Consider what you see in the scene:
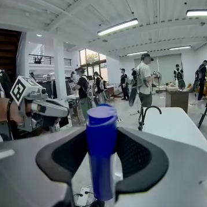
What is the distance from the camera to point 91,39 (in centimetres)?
293.7

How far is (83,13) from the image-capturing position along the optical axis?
1404mm

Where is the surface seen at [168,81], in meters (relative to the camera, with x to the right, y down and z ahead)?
(4.000, -1.198, 4.576)

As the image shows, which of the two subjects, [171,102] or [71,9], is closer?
[71,9]

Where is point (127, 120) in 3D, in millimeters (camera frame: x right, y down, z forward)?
(677, 494, 2506)

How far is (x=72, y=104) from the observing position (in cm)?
269.3

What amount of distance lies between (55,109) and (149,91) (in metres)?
1.934

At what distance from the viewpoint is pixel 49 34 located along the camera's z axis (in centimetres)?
173.8

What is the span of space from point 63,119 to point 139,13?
338.2cm

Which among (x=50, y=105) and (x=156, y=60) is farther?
(x=156, y=60)

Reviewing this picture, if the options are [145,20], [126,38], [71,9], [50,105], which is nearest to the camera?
[50,105]

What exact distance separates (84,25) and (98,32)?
1.865 feet

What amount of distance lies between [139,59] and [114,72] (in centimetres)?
162.5

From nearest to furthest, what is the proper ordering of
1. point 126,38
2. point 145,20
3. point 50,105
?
point 50,105 < point 145,20 < point 126,38

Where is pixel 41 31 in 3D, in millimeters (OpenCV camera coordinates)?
(-1692, -1806, 1523)

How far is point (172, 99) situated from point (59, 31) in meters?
3.821

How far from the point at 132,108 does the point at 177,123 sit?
2.325m

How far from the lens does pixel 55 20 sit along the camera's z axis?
4.614 ft

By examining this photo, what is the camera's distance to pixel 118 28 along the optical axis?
1.750m

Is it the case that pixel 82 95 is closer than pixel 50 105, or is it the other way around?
pixel 50 105

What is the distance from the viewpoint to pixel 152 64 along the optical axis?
468.3cm

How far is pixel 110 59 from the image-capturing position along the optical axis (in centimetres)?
477.0

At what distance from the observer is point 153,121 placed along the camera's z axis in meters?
1.185
